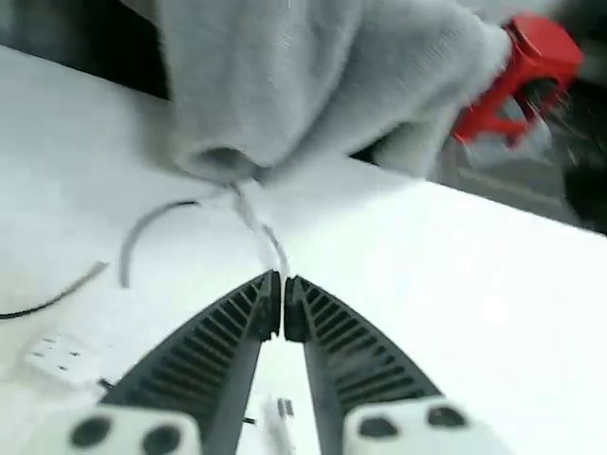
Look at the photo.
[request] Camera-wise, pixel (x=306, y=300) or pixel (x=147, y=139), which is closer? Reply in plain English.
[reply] The nearer to the camera, of pixel (x=306, y=300) and pixel (x=147, y=139), is pixel (x=306, y=300).
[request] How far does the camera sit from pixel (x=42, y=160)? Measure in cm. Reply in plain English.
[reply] The camera is separated from pixel (x=42, y=160) by 45.5 cm.
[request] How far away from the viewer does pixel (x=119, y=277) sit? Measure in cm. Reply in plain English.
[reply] Looking through the camera, pixel (x=119, y=277) is about 40.6 cm away.
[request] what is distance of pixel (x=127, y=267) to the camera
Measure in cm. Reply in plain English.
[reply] The camera sees pixel (x=127, y=267) at a depth of 41.2 cm.
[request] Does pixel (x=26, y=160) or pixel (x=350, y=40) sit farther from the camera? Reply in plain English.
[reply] Between pixel (x=26, y=160) and pixel (x=350, y=40), the one lying at greater depth is pixel (x=26, y=160).
